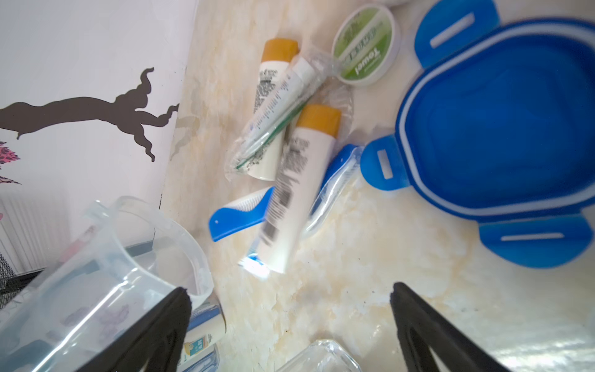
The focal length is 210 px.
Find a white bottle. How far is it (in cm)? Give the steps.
Pixel: (300, 174)
Opposite edges: (267, 267), (325, 105)
Apparent span = √((325 - 267)² + (267 - 105)²) = 172 px
Actual span ≈ 12.9 cm
Distance = focal length · actual span / apparent span = 210 · 12.9 / 172 = 15.8 cm
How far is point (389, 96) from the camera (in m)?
0.146
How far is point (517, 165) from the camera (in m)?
0.102
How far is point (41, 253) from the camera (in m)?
0.619
